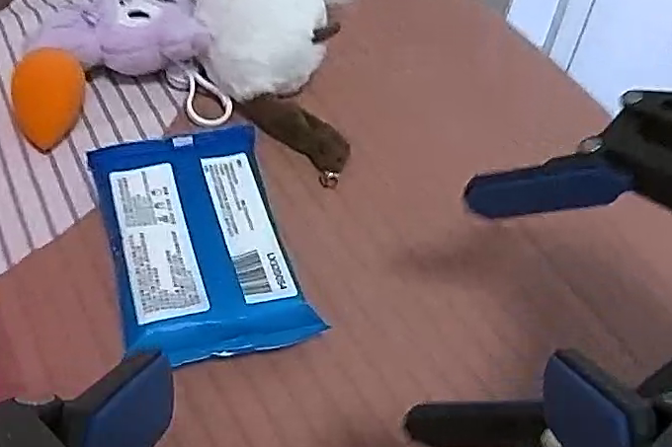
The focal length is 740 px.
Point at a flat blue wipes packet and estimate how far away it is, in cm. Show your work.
Location: (201, 247)
Endpoints: (112, 264), (279, 230)
Size in the image = √((279 - 112)² + (264 - 230)²) = 170 px
Real size ≈ 7.4 cm
Distance from the camera = focal length × real size / size in the image = 740 × 7.4 / 170 = 32.2 cm
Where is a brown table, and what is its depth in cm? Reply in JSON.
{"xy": [443, 192], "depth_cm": 38.1}
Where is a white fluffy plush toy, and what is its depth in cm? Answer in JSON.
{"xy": [265, 25], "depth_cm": 37.2}
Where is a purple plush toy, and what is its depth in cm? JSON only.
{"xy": [136, 35], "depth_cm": 37.9}
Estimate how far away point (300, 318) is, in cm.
29.5
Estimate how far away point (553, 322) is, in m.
0.33
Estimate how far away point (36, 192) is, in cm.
33.7
